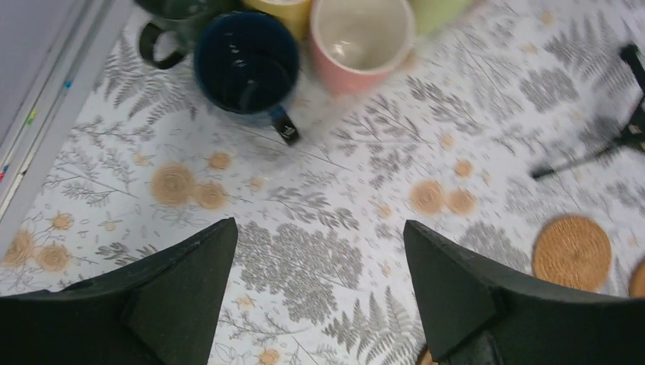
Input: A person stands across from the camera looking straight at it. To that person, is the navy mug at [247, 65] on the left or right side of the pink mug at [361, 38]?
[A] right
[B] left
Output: A
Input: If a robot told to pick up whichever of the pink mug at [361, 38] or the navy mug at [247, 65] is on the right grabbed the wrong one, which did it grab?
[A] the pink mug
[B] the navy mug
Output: B
